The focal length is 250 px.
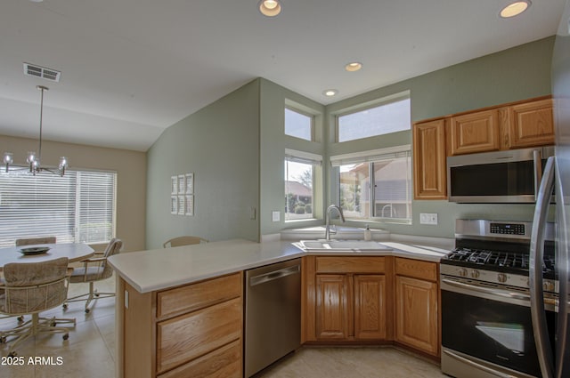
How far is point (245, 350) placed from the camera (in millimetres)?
1858

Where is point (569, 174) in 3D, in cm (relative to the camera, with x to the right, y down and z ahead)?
(96, -5, 85)

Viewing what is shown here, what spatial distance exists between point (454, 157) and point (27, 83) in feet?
15.1

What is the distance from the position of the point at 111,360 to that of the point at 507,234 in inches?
139

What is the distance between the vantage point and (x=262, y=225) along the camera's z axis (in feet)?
9.19

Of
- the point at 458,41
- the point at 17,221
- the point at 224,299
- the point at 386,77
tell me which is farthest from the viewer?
the point at 17,221

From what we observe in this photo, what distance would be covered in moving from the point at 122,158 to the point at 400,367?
19.0 ft

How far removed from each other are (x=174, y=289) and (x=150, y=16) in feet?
6.35

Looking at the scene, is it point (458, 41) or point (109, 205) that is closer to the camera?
point (458, 41)

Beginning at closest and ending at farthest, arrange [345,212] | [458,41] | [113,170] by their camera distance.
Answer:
[458,41] < [345,212] < [113,170]

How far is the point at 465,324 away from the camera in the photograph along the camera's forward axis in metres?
1.87

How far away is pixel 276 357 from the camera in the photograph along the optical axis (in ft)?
6.77

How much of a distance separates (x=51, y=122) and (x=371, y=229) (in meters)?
5.04

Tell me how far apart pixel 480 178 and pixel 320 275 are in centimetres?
159

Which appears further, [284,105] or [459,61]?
[284,105]

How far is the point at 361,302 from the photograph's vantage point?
91.6 inches

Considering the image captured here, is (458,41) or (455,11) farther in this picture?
(458,41)

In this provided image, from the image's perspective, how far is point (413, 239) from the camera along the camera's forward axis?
8.89 feet

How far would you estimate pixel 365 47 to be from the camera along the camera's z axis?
89.3 inches

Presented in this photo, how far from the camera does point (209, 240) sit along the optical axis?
356 centimetres

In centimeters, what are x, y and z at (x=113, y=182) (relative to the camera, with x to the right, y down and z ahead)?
(-354, -13, 524)

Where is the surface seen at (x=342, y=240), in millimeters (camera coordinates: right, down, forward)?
(659, 593, 2910)

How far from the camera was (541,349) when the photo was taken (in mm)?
1363
